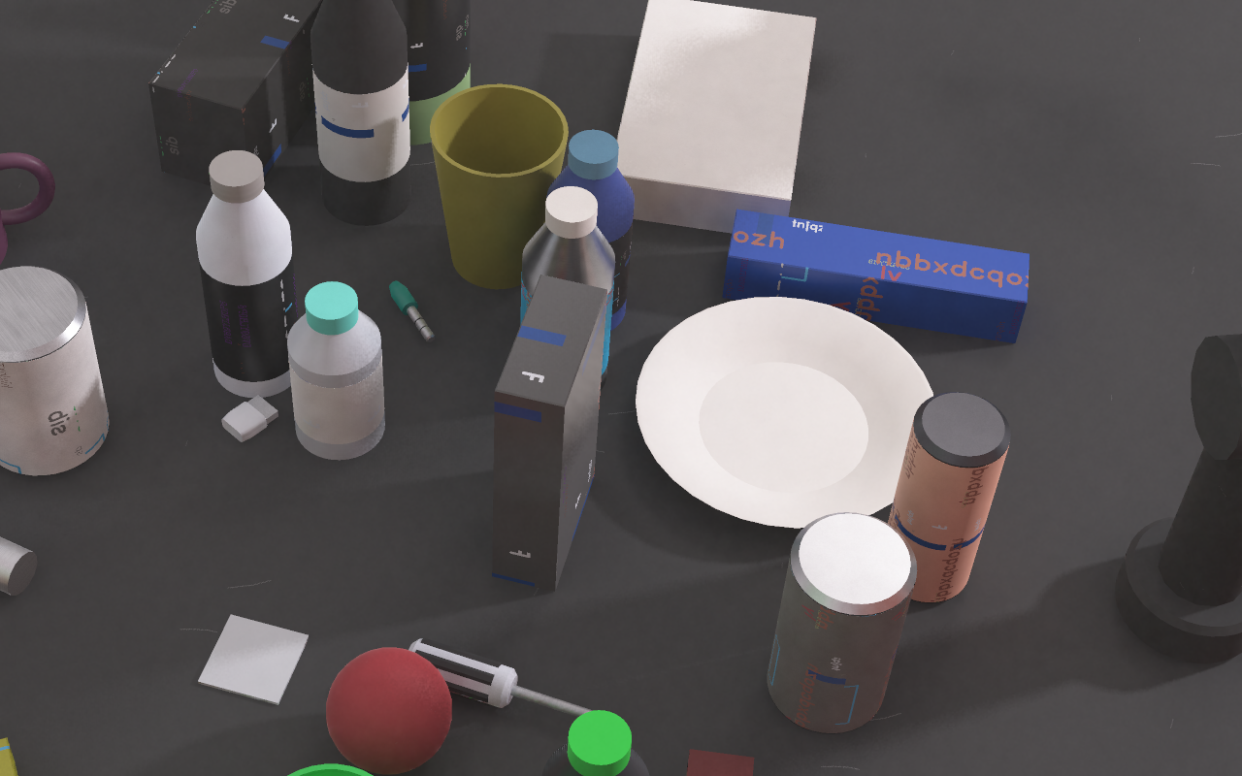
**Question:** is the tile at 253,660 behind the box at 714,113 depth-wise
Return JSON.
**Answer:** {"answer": false}

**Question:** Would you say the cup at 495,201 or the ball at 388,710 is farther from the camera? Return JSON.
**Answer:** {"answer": "cup"}

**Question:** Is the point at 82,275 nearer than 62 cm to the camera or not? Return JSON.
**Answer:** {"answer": false}

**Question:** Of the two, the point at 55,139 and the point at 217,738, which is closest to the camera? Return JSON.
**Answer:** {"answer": "point at 217,738"}

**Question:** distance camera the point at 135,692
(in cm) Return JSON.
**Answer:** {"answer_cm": 115}

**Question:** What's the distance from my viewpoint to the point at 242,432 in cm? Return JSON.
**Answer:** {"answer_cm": 126}

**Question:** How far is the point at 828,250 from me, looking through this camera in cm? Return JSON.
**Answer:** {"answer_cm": 135}

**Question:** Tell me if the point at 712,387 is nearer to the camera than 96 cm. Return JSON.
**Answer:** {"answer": false}

